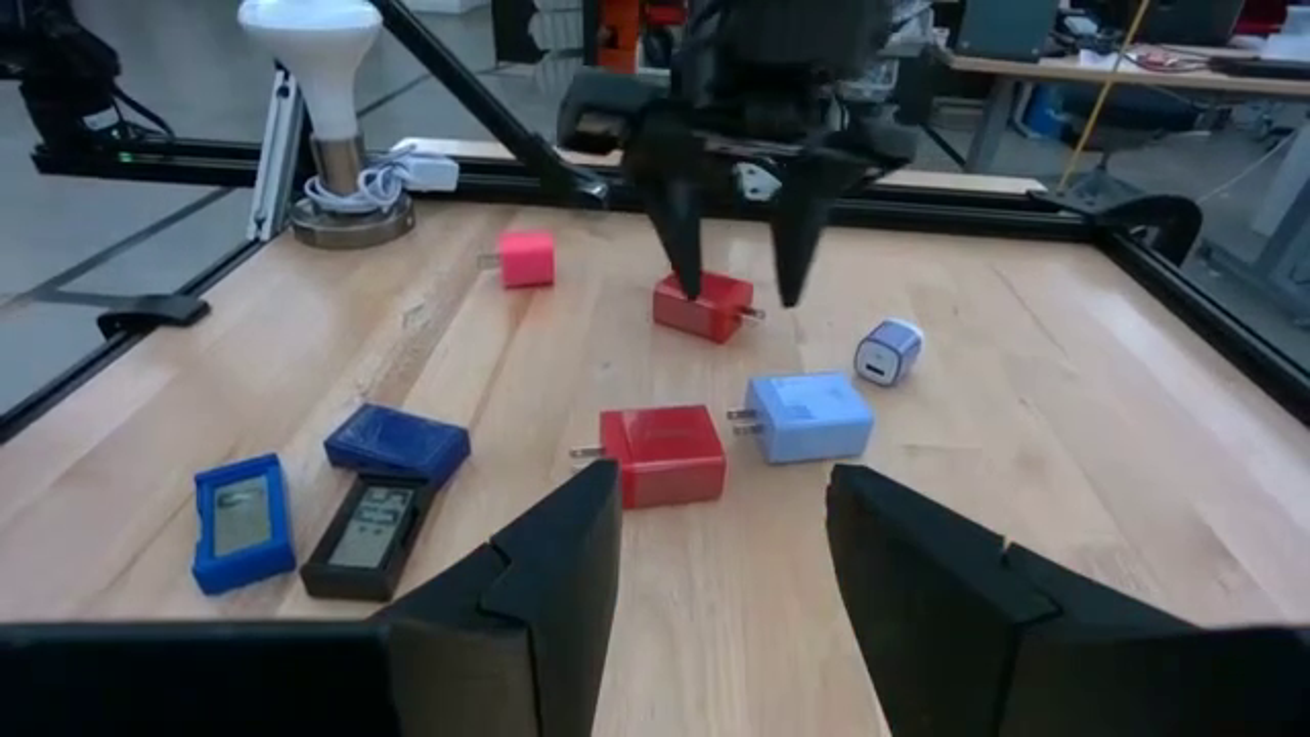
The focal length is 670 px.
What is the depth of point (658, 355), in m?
0.43
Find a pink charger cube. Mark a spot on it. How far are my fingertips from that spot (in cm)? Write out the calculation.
Where the fingertips would meet: pixel (724, 486), depth ≈ 10.9 cm
Pink charger cube: pixel (525, 248), depth ≈ 47.9 cm
Forward = object depth − fingertip depth = 47.9 − 10.9 = 37.0 cm
Right of the fingertips ≈ -10.8 cm
Down from the fingertips ≈ -10.8 cm
Distance = √(forward² + right² + down²) = √(37.0² + (-10.8)² + (-10.8)²) = 40.0 cm
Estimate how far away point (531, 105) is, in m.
3.23
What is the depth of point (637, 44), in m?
2.45
